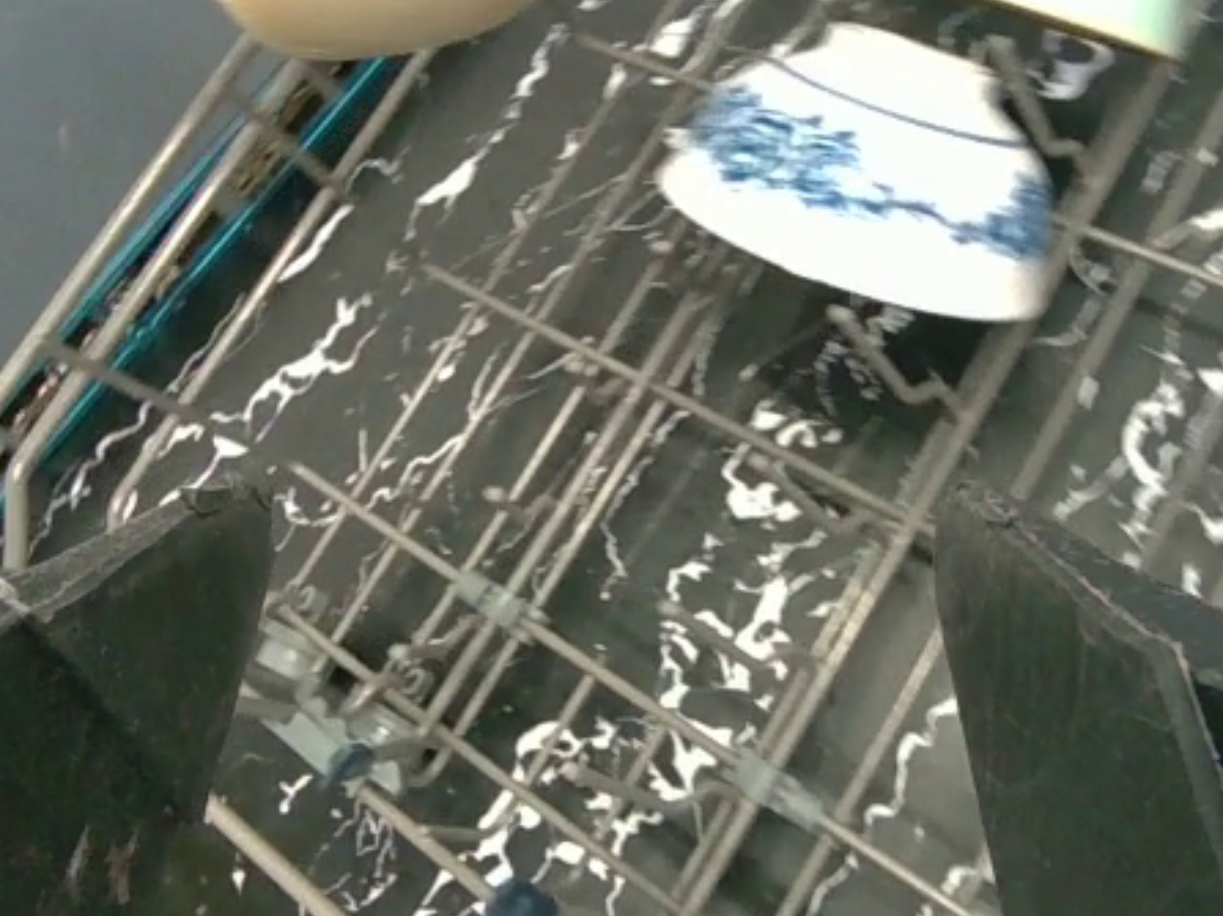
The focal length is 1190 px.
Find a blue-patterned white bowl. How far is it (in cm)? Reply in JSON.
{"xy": [859, 168], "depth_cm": 30.1}
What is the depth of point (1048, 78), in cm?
43.6
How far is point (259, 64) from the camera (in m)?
0.496
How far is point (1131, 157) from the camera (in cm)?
41.7
